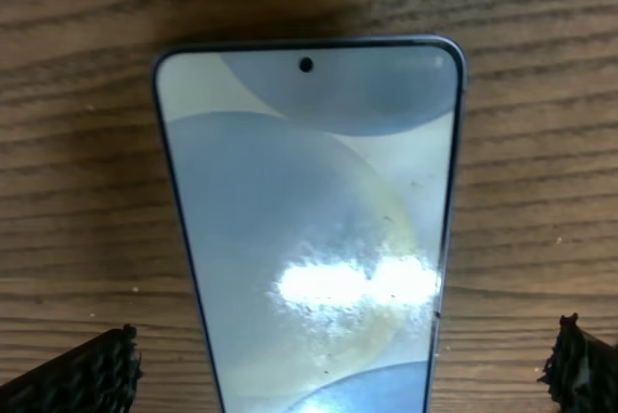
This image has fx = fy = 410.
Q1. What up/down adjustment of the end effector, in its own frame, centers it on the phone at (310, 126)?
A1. 0.046 m up.

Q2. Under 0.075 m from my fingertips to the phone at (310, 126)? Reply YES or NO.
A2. YES.

